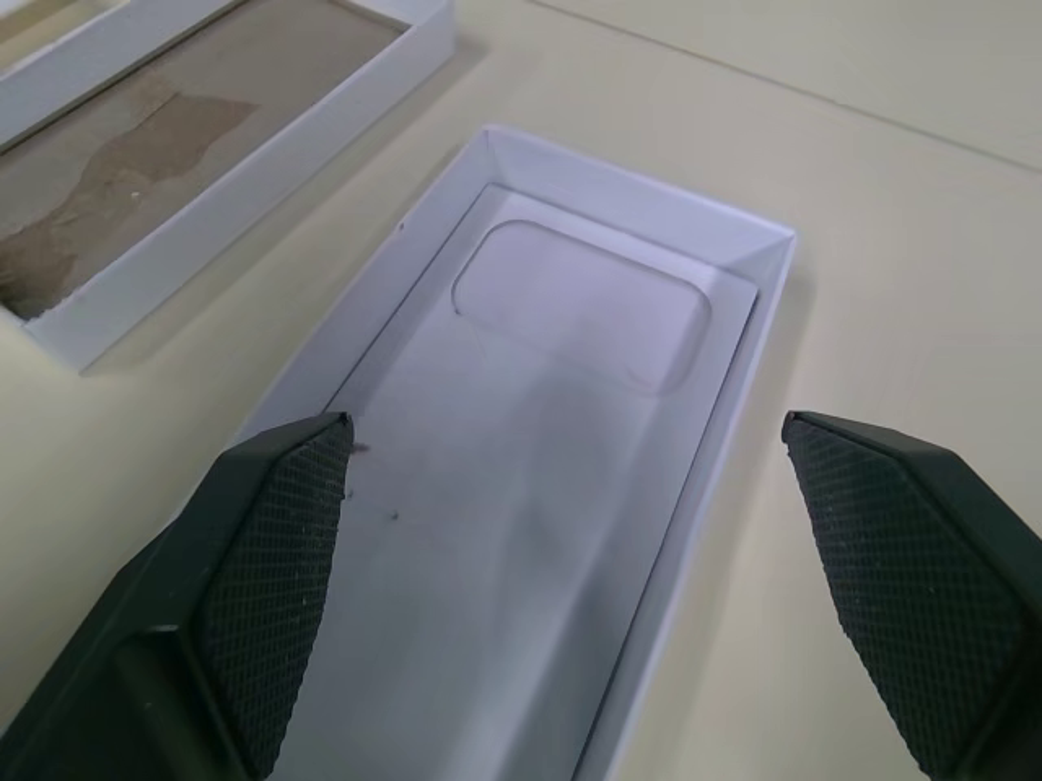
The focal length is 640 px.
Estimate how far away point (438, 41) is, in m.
0.256
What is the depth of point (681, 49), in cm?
27.2
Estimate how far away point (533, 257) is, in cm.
21.1
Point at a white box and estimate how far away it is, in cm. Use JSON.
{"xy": [541, 353], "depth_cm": 19.3}
